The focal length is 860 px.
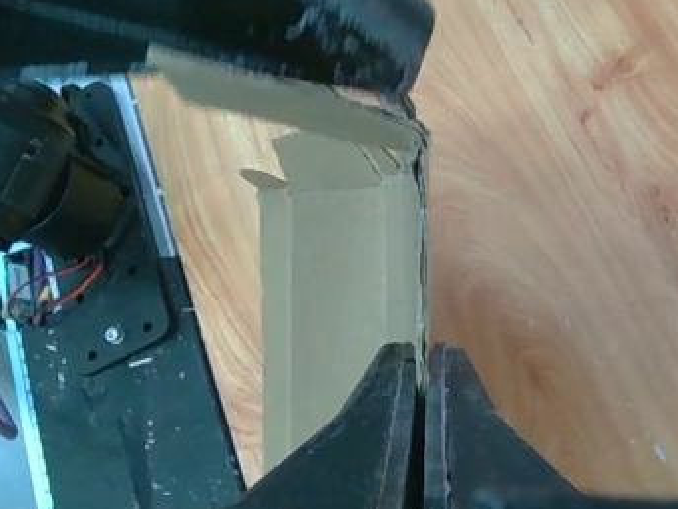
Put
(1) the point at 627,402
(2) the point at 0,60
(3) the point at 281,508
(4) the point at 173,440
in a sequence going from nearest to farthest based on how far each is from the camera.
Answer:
(3) the point at 281,508, (2) the point at 0,60, (1) the point at 627,402, (4) the point at 173,440

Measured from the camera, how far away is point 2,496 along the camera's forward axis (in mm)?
537

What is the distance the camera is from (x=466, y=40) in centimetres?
51.1

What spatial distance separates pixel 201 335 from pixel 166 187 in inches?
4.18

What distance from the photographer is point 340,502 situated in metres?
0.080

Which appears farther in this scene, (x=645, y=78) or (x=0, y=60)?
(x=645, y=78)

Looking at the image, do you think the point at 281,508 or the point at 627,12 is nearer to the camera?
the point at 281,508

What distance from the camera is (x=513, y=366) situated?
1.441 ft

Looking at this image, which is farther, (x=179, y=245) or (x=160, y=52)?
(x=179, y=245)

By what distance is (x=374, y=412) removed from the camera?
107mm

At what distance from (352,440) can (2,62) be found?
76 mm

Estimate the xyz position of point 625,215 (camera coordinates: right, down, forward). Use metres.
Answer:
(0.152, -0.021, 0.439)

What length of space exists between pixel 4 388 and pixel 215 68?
487mm

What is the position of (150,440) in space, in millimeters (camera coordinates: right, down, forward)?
(-108, 108, 508)

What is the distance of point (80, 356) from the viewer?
1.780ft

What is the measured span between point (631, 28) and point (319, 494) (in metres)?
0.449

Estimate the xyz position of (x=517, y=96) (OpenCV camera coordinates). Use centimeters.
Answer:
(10.4, -9.1, 48.6)

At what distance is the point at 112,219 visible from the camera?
54.2cm

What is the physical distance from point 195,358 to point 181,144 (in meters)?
0.148

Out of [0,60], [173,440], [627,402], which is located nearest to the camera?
[0,60]

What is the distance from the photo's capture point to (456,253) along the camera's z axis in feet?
1.548

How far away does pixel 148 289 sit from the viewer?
0.535m

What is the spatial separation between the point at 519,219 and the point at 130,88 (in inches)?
11.75
